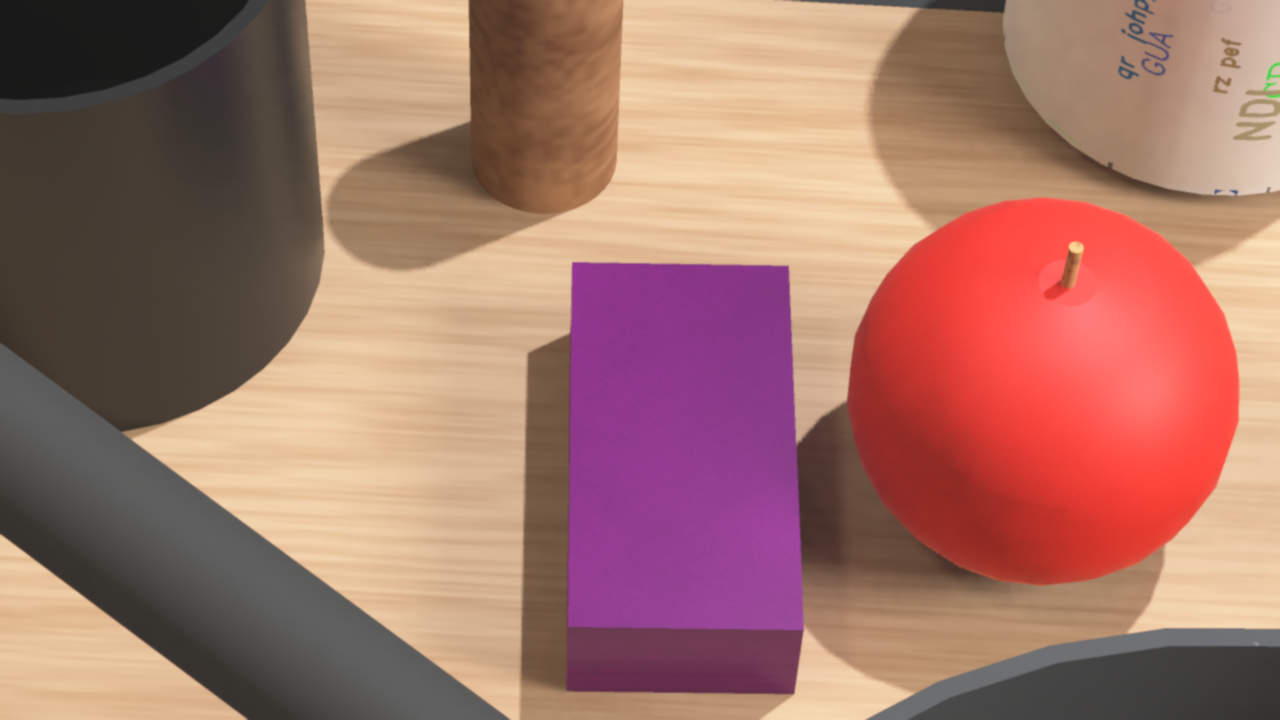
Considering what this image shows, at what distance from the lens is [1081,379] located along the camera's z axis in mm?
542

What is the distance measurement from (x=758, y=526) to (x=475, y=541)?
0.189 feet

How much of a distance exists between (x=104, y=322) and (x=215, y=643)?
0.505ft

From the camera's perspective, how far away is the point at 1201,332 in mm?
554

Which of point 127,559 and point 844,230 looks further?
point 844,230

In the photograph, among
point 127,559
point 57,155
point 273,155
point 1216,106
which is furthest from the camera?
point 1216,106

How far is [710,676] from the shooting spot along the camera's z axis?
0.57m

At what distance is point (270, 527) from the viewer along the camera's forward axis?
1.943ft

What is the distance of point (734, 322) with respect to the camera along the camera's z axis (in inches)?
23.45

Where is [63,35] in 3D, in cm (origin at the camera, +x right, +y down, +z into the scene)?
(-11.8, -6.6, 63.8)

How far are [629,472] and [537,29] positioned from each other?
87mm

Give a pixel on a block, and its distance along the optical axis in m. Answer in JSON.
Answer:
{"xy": [682, 481], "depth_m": 0.574}

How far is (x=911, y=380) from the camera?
1.812ft

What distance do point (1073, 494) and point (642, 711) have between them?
0.09 m

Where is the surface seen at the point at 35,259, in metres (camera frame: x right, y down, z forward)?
(-0.108, -0.018, 0.559)

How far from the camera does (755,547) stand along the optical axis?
0.57 metres

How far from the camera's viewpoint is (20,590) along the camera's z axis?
0.58 m

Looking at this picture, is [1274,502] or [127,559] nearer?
[127,559]
